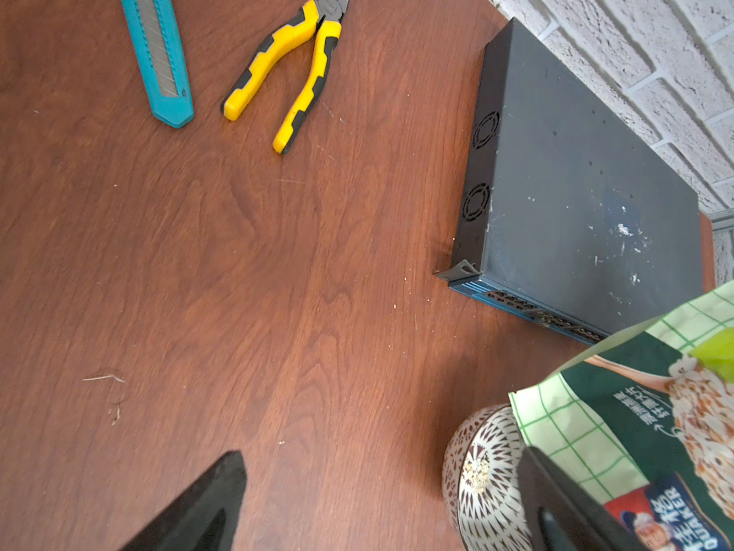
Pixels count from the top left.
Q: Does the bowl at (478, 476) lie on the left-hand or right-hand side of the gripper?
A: Right, I think.
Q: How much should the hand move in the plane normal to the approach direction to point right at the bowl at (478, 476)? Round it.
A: It's 0.07m right and 0.13m down.
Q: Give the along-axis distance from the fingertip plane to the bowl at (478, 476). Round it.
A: 0.08m ahead.
